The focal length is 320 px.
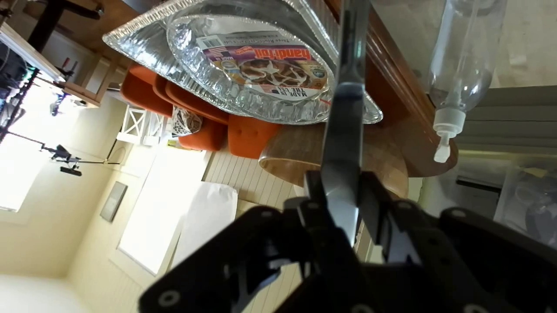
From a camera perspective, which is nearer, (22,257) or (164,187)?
(164,187)

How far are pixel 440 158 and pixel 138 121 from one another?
3.753 m

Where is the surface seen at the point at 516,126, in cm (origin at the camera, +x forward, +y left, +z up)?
(91.8, -67.7, 8.9)

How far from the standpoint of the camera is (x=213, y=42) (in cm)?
43.1

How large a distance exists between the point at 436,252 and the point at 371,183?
6.0 cm

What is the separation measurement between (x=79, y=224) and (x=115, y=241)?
2.514ft

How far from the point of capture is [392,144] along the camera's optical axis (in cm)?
51.8

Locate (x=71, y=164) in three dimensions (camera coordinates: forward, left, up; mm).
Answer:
(2563, 1672, -59)

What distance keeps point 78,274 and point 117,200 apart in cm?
87.5

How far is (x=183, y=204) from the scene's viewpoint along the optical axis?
109.02 inches

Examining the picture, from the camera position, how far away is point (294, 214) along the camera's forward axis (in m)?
0.130

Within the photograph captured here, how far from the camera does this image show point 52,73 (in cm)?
228.4

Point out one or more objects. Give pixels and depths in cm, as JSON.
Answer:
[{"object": "knife", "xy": [345, 122], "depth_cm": 17.1}]

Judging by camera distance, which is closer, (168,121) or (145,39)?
(145,39)

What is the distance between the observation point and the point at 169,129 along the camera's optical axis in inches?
120.75

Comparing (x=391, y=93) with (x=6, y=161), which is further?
(x=6, y=161)

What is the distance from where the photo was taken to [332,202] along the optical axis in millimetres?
166

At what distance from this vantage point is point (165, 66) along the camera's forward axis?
0.487 metres
